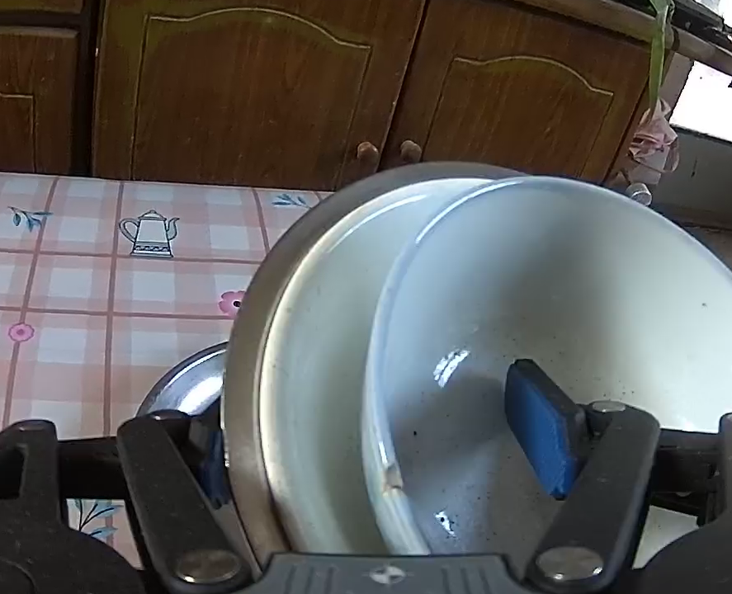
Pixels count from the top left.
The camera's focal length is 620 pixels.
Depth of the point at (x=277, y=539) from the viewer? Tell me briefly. Looks like 91 mm.
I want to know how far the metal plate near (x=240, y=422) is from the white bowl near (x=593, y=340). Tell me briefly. ~104 mm
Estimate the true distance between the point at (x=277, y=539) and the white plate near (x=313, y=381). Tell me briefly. About 27 mm apart.
